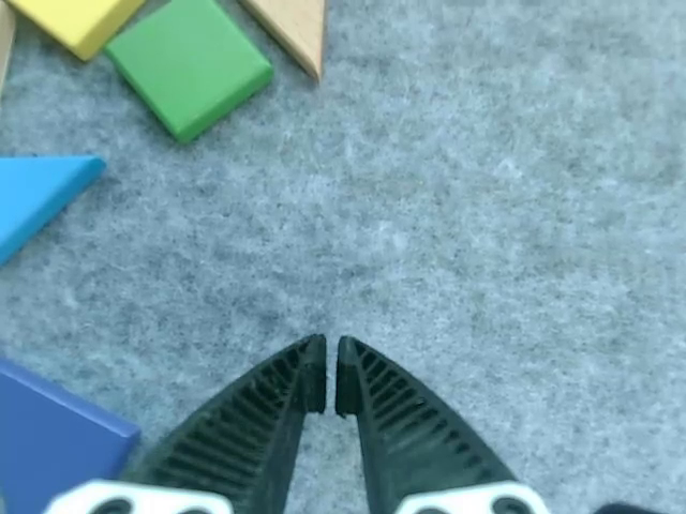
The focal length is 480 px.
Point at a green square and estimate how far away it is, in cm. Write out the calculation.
Location: (187, 58)
Edge pixels: (142, 97), (237, 27)
Size in the image = √((237 − 142)² + (97 − 27)²) = 118 px
True size ≈ 3.4 cm
Depth = focal length × true size / size in the image = 480 × 3.4 / 118 = 13.8 cm
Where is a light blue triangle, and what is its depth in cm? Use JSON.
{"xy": [39, 186], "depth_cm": 12.9}
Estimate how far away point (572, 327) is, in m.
0.143
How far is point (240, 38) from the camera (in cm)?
14.1
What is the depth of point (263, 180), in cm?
14.4
